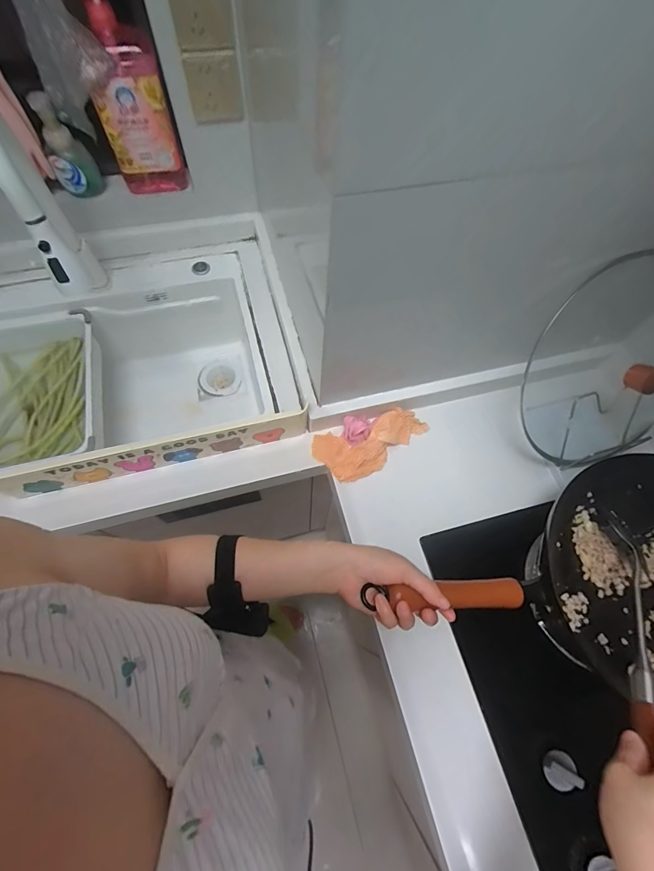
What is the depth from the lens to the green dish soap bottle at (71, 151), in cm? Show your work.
Edges: (36, 91), (90, 198)
True size across the line of sight ≈ 19.8 cm
Size in the image = √((90 − 36)² + (198 − 91)²) = 120 px
Focal length ≈ 370 px
Distance = focal length × true size / size in the image = 370 × 19.8 / 120 = 61.0 cm
